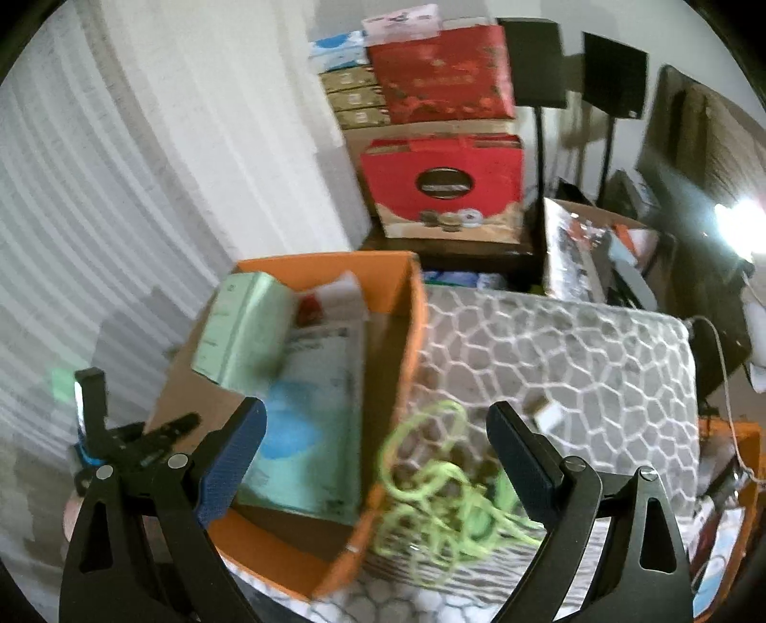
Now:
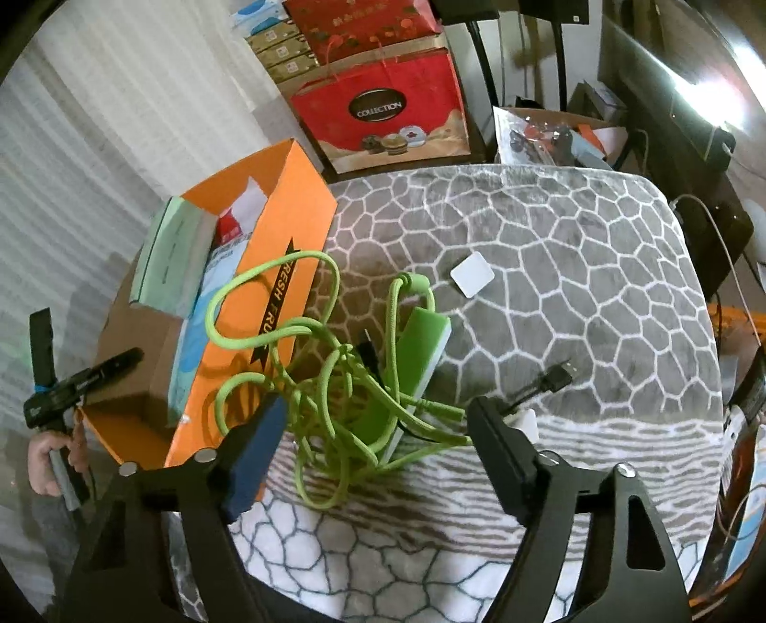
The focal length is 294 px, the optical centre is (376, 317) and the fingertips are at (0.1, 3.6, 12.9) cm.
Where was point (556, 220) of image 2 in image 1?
[607, 366]
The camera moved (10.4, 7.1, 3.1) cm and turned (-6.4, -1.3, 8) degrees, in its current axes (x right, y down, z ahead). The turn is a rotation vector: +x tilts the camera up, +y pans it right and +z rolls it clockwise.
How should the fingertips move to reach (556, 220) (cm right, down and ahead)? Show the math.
Match in image 1: (607, 366)
Lens distortion: too large to triangulate
Estimated depth: about 20.3 cm
Right of the camera: about 15.1 cm
Down from the camera: about -8.1 cm
Offset = (right, down, depth) - fingertips = (15.1, -8.1, 20.3) - (0.1, 3.6, 12.9) = (15.0, -11.7, 7.4) cm
Would closing now pinch that exact spot? no
